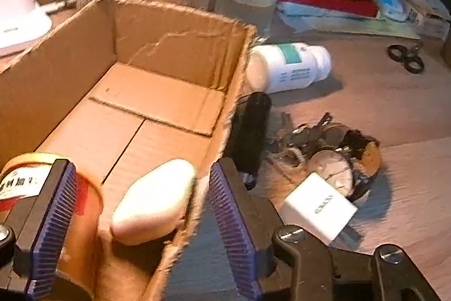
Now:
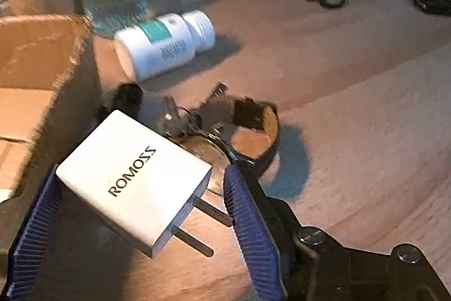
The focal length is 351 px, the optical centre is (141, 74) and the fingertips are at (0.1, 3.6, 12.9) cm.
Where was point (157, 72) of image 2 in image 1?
[281, 89]
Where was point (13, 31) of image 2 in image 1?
[167, 17]
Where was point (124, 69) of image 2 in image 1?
[250, 79]
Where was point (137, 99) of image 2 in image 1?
[267, 108]
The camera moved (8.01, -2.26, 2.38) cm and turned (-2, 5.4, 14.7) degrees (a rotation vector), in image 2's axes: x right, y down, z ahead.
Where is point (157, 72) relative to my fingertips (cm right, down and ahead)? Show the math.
In image 1: (281, 89)
Lens distortion: too large to triangulate
Depth: about 27.4 cm
Right of the camera = (x - centre x) * depth / focal length = (157 - 141) * 27.4 / 351 = 1.2 cm
Down from the camera = (y - centre y) * depth / focal length = (72 - 74) * 27.4 / 351 = -0.2 cm
From the fingertips = (right, down, depth) - fingertips = (1.2, -0.2, 27.4) - (0.1, 3.6, 12.9) = (1.1, -3.8, 14.5) cm
Would the fingertips close on that exact spot? no
